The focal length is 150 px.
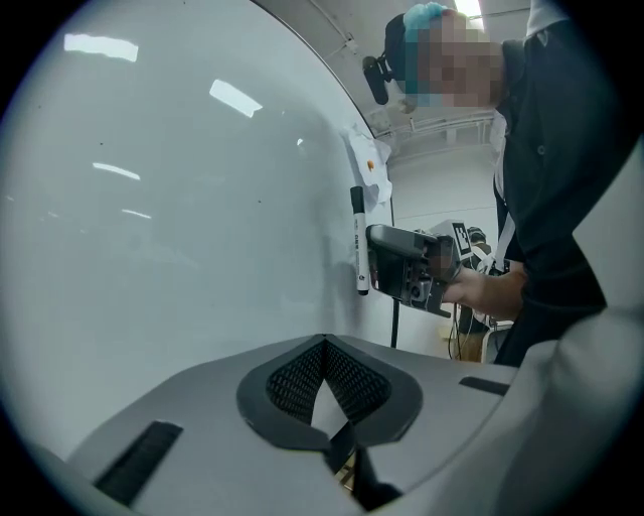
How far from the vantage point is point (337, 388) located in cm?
8.3

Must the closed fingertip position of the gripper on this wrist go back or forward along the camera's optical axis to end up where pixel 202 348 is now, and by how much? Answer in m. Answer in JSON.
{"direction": "back", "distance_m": 0.032}

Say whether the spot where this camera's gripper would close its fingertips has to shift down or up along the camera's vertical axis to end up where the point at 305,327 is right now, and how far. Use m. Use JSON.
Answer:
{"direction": "down", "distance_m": 0.022}

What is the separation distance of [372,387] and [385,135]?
2.40 m

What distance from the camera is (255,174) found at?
0.12m

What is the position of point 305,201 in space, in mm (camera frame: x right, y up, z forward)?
(-20, 66, 169)

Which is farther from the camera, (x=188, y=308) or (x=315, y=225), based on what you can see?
(x=315, y=225)

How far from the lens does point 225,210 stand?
9.9 cm

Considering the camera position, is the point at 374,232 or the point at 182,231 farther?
the point at 374,232

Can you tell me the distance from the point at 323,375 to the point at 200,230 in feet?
0.44

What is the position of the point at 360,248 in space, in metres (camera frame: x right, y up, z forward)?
(0.050, 0.013, 0.196)

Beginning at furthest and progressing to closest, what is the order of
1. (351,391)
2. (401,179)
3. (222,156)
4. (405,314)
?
(401,179) > (405,314) > (222,156) > (351,391)

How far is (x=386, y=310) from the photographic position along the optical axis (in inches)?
17.06

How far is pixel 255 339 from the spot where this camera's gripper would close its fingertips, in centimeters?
6.5

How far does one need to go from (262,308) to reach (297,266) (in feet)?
0.18

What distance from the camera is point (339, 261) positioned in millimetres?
221

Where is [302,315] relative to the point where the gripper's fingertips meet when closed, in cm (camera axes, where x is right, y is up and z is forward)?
(-3.0, -0.9, 4.6)

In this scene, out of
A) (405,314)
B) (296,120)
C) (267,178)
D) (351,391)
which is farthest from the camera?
(405,314)

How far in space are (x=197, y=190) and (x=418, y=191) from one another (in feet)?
7.89

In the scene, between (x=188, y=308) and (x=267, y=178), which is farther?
(x=267, y=178)

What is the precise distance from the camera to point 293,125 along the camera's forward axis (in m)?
0.16

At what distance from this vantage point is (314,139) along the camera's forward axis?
19.0cm

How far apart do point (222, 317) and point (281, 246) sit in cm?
7.8

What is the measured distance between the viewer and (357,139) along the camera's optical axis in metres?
0.33

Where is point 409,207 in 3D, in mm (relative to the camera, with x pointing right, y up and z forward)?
(1195, 706, 1877)

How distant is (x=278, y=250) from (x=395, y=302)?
514 millimetres

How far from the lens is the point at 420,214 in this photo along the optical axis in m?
1.77
